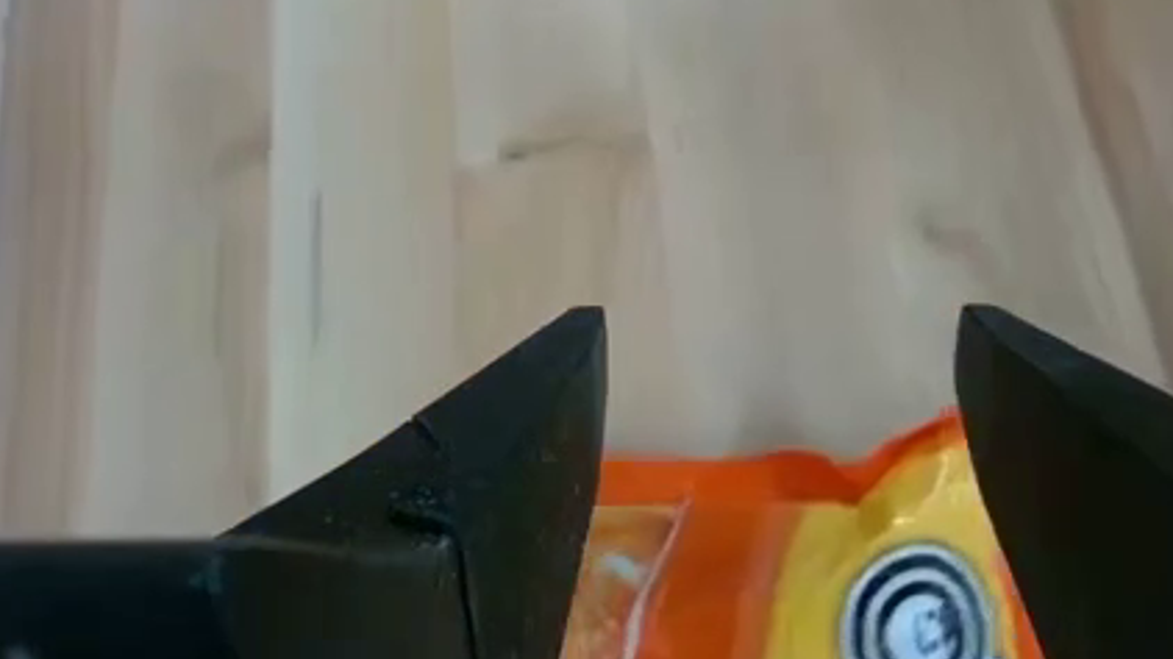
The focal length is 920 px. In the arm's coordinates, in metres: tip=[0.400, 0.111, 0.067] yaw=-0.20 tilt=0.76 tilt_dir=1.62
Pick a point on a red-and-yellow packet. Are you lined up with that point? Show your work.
Red-and-yellow packet: pixel (793, 571)
Spot straight below the gripper: (863, 433)
Error right in the image ≈ -0.009 m
Error up in the image ≈ -0.024 m
Image right, in the arm's axes = (cos(yaw), sin(yaw)) = (cos(-0.20), sin(-0.20)) = (0.980, -0.199)
Image up, in the arm's axes = (-sin(yaw), cos(yaw)) = (0.199, 0.980)
Move = error right × image right + error up × image up = -0.009 × (0.980, -0.199) + (-0.024) × (0.199, 0.980) = (-0.014, -0.022) m
Target = tip + move = (0.400, 0.111) + (-0.014, -0.022) = (0.386, 0.089) m
Length of the move = √((-0.014)² + (-0.022)²) = 0.026 m
Lined up (within 0.02 m)? 0.026 ≥ 0.02, so no
